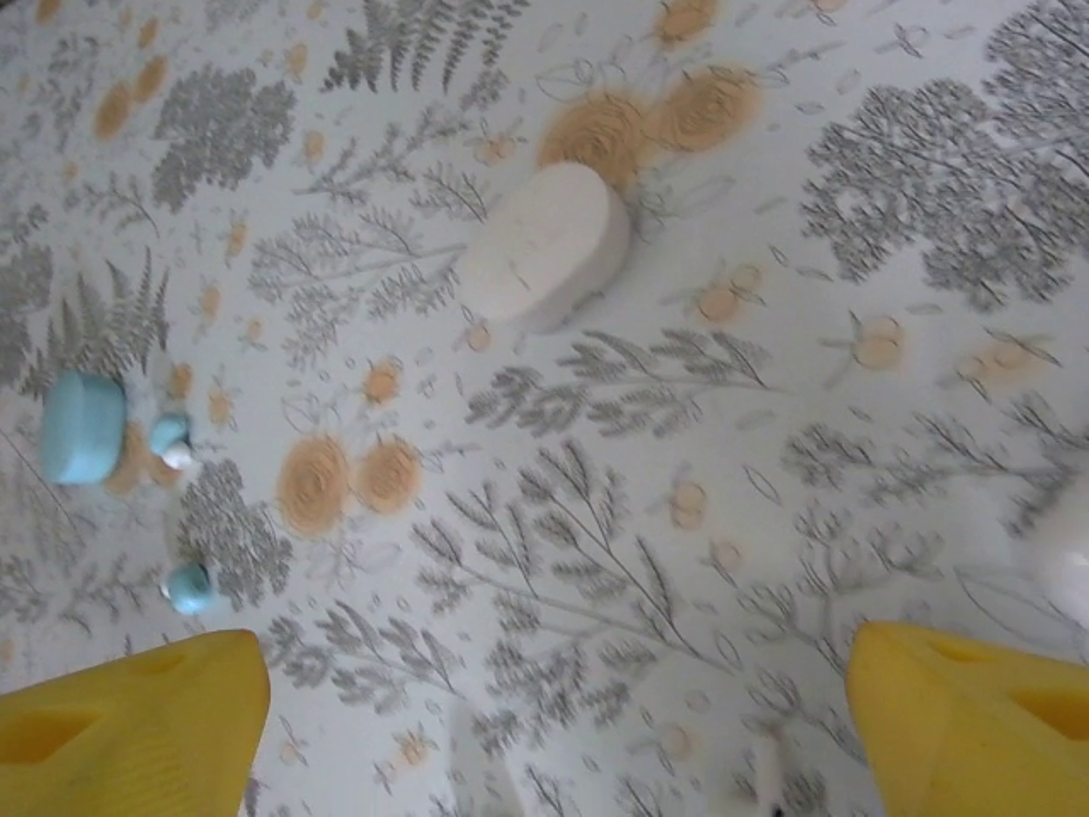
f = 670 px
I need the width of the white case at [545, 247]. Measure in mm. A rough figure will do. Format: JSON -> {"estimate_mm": 57}
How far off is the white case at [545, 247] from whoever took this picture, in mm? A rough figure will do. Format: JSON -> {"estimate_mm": 209}
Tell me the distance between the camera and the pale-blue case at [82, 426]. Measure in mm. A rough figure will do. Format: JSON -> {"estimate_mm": 333}
